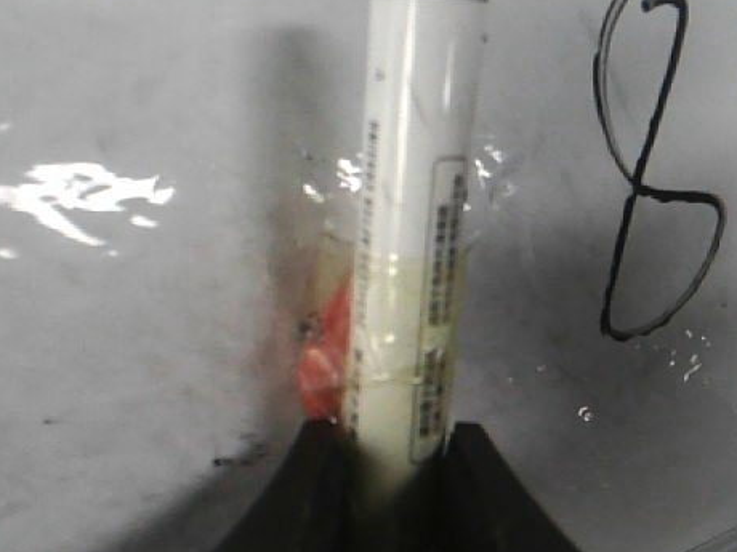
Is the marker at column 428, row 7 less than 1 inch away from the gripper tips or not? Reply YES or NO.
NO
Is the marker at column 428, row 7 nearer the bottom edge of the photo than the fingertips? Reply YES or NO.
NO
